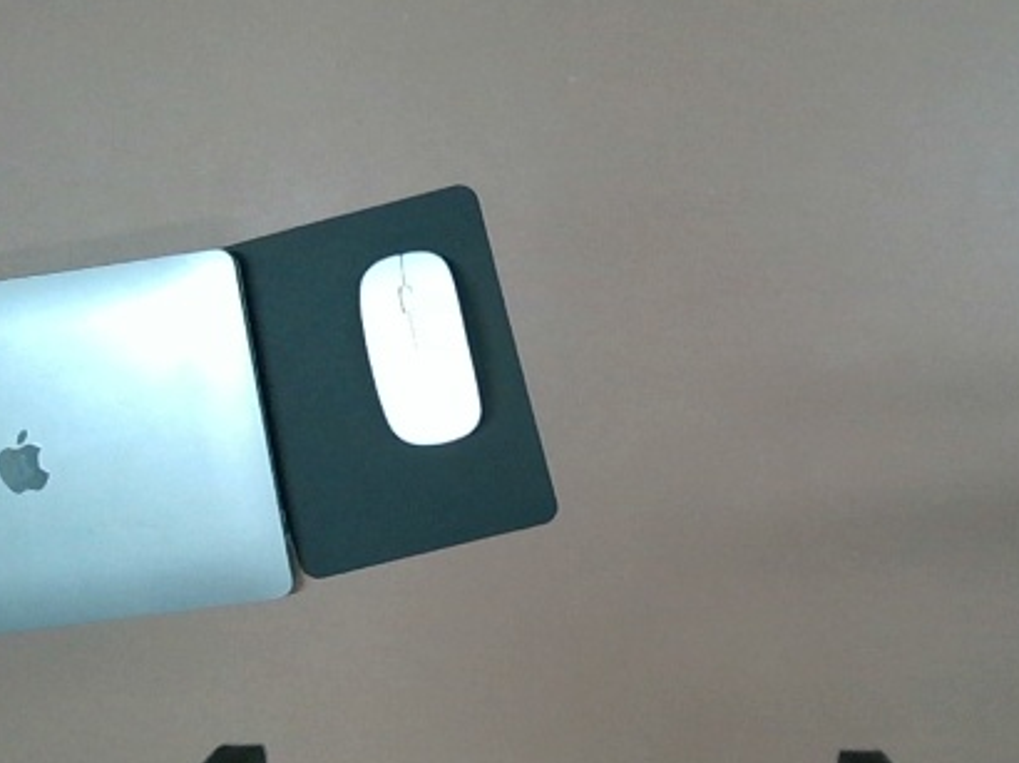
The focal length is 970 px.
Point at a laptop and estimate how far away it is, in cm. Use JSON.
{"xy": [38, 448], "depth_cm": 57.7}
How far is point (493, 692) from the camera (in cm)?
60.1
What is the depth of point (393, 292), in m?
0.558
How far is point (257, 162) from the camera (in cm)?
56.4
